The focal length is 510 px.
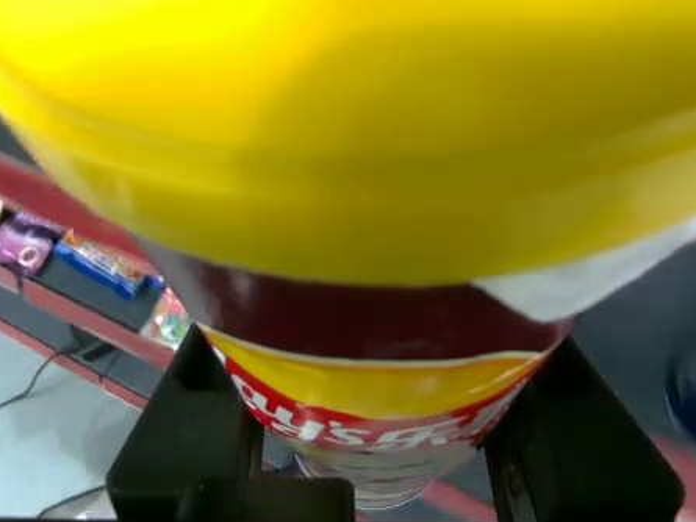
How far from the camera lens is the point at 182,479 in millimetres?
71

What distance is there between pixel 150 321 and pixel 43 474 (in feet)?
2.175

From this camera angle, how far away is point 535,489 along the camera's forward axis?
7.9 cm

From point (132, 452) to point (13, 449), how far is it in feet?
4.413

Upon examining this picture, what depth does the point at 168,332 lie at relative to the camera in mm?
732

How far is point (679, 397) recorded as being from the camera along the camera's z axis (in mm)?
292

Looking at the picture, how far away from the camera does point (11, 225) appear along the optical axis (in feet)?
2.654

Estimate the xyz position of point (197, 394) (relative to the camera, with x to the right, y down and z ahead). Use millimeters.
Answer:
(-25, 22, 84)

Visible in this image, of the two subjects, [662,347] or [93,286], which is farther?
[93,286]

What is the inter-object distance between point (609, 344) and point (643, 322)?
0.028m

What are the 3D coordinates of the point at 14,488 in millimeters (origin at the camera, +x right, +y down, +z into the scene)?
(-740, 506, 1098)

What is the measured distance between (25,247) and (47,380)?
1.740ft

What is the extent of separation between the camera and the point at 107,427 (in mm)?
1141

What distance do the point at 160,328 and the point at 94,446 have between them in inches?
23.15

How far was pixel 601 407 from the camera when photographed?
84 millimetres

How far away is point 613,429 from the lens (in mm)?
80

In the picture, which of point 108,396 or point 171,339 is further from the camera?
point 108,396

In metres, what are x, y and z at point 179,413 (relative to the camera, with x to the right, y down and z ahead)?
(-0.027, 0.025, 0.081)

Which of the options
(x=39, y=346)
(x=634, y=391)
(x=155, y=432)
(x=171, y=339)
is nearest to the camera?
(x=155, y=432)

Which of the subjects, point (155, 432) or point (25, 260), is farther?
point (25, 260)

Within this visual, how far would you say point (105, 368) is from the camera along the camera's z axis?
112.6cm

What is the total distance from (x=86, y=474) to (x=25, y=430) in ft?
0.609

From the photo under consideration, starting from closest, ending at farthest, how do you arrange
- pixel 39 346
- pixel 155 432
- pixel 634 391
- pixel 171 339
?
1. pixel 155 432
2. pixel 634 391
3. pixel 171 339
4. pixel 39 346
